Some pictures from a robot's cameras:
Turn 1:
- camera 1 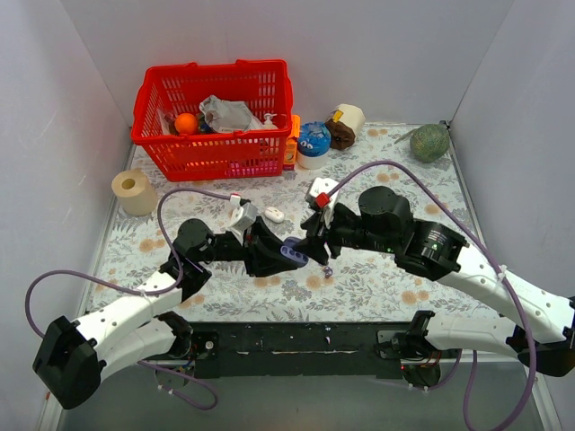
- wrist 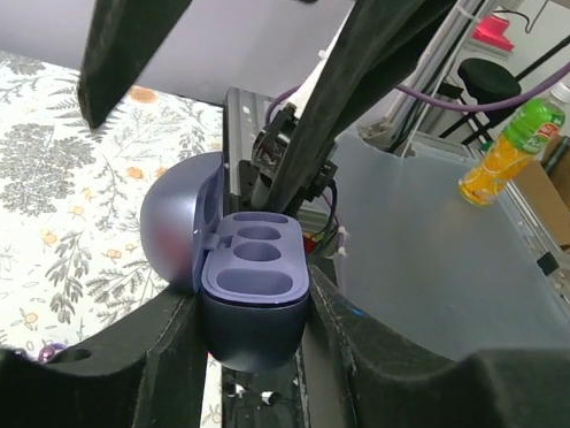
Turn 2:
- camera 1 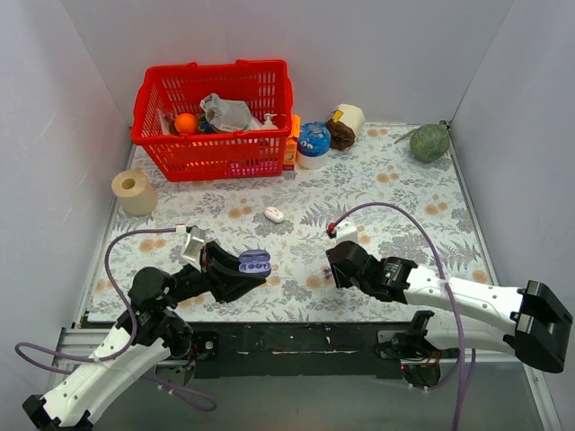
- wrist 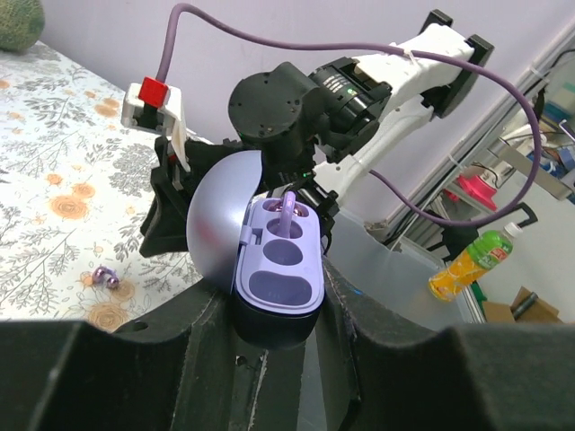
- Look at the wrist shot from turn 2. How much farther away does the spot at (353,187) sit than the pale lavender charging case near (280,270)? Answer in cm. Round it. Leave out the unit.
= 42
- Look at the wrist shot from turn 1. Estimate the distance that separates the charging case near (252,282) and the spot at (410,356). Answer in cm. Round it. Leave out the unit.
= 5
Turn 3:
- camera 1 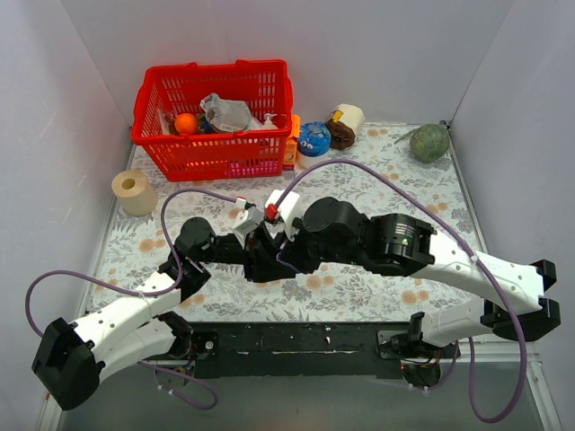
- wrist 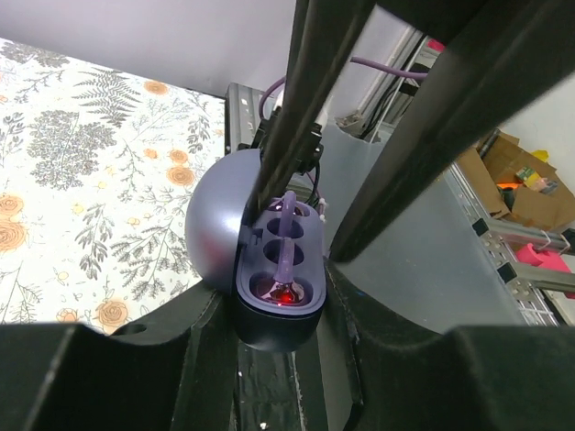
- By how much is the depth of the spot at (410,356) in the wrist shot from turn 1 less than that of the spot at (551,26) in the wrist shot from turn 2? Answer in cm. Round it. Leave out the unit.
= 55
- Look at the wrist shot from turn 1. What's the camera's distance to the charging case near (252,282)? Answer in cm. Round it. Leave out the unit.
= 11
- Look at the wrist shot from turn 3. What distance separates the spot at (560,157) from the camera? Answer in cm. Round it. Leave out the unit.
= 195
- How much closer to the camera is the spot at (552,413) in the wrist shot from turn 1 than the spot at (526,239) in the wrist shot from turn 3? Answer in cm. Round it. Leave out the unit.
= 71
